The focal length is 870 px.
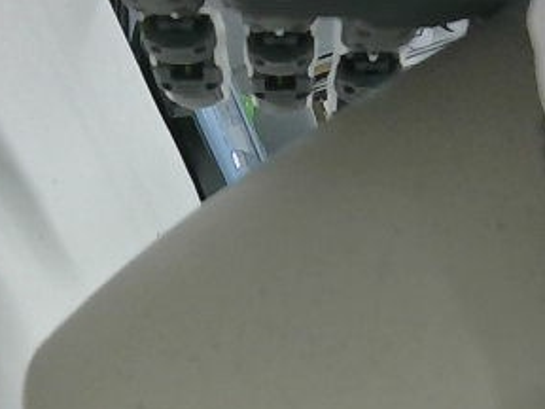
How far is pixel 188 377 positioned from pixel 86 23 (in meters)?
0.357

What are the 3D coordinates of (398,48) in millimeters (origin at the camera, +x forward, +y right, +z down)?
(156, 22, -28)

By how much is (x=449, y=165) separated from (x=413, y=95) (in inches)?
0.48

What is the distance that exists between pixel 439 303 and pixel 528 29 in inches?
1.36

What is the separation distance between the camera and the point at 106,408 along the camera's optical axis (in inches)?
4.97

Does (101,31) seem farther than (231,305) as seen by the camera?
Yes

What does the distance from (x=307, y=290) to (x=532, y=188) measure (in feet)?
0.100

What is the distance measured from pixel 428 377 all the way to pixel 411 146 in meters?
0.029

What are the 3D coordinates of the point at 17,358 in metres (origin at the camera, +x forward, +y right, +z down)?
(0.250, -0.073, 0.044)

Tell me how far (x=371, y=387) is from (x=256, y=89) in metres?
0.090

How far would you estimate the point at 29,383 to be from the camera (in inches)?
5.50

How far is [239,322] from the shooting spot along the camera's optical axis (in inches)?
4.56

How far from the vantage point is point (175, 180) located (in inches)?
21.03

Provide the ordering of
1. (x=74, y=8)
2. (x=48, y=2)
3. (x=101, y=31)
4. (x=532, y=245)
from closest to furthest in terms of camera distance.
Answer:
(x=532, y=245) < (x=48, y=2) < (x=74, y=8) < (x=101, y=31)

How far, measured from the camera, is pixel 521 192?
10.2 centimetres

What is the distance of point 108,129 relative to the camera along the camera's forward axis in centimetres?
42.4

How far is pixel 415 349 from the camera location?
10.6 centimetres

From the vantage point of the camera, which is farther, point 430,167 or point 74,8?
point 74,8

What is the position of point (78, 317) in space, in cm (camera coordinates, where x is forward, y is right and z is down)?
(13.9, -3.1, 1.8)

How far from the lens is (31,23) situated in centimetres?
36.1

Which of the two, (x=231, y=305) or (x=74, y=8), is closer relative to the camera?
(x=231, y=305)

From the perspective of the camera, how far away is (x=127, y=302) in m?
0.129

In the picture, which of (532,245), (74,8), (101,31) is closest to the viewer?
(532,245)
